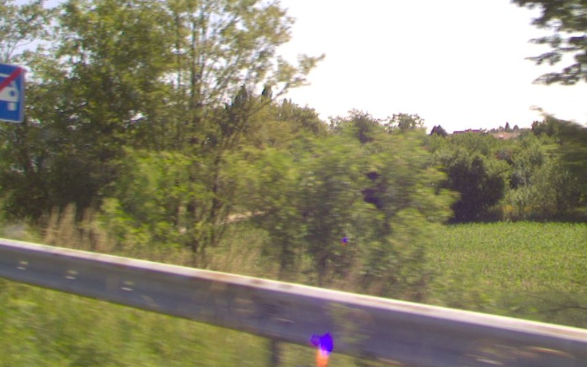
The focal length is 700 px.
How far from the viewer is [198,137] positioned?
1421 cm

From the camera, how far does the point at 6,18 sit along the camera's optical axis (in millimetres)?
16224

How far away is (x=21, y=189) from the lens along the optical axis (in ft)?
45.6

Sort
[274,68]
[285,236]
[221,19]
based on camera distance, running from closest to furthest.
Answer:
1. [285,236]
2. [274,68]
3. [221,19]

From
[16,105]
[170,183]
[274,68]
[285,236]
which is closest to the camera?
[16,105]

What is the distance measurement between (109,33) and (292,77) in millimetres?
4052

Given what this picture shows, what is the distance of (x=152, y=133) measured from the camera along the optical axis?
1409 centimetres

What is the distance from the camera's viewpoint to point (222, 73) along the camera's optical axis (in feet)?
52.8

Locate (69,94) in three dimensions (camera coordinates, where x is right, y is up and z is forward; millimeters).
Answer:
(-4186, 1633, 13638)

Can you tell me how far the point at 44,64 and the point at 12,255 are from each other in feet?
37.7

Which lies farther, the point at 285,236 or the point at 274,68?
the point at 274,68

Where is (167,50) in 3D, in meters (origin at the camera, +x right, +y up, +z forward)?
(-2.61, 2.68, 14.81)

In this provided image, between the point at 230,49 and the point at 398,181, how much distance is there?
6.83 m

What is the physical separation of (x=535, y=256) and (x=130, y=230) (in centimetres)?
3064

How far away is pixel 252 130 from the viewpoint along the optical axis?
13379mm

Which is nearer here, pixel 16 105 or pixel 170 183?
pixel 16 105

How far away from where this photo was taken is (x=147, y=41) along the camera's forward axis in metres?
13.9

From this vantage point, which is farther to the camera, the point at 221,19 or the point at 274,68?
the point at 221,19

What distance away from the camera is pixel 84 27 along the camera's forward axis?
13.7m

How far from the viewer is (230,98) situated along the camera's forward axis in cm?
1372

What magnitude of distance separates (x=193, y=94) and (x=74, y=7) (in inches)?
120

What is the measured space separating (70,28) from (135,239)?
724 cm

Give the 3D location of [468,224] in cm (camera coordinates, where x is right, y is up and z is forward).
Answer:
(1329, -295, 5216)
